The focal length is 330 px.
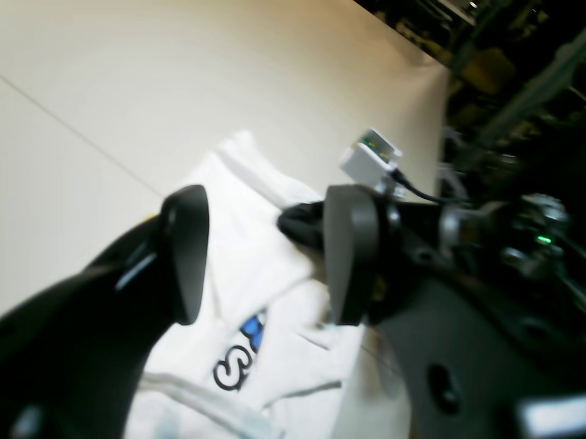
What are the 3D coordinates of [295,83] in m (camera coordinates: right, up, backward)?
(0.002, 0.206, -0.505)

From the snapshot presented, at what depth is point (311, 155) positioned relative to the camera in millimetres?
416

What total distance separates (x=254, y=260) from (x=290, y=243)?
4.4 centimetres

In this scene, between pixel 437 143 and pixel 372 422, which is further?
pixel 437 143

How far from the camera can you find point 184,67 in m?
0.406

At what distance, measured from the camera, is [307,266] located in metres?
0.309

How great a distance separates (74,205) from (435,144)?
570mm

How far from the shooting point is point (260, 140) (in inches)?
15.23

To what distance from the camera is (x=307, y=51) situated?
1.939ft

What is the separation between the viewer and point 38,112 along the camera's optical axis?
27.4 centimetres

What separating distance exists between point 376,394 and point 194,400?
0.491ft

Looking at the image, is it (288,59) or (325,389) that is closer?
(325,389)

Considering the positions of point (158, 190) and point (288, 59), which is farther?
point (288, 59)

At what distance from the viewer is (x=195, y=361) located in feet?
0.719

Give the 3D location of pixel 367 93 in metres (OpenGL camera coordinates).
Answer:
(0.132, 0.225, -0.602)

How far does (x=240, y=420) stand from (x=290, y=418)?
0.037 m

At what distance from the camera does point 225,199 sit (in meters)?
0.313

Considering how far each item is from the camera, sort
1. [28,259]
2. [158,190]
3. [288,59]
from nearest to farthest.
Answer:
[28,259] < [158,190] < [288,59]

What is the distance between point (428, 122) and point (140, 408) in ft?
2.134

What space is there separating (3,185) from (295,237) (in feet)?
0.760

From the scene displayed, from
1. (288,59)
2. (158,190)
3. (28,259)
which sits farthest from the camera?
(288,59)

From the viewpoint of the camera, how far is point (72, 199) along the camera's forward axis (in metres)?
0.244

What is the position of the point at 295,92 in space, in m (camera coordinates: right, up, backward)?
(0.003, 0.185, -0.487)
